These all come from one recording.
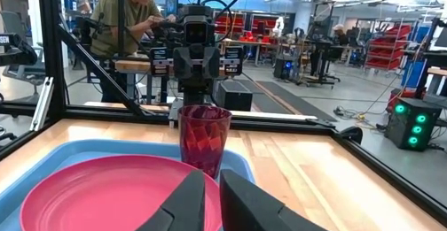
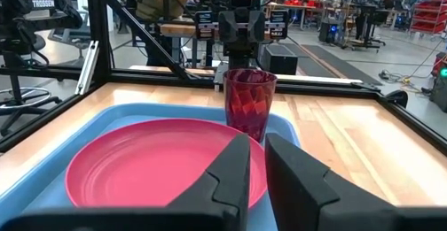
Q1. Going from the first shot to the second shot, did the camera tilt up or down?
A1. down

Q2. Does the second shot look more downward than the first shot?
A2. yes

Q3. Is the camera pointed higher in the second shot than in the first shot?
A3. no

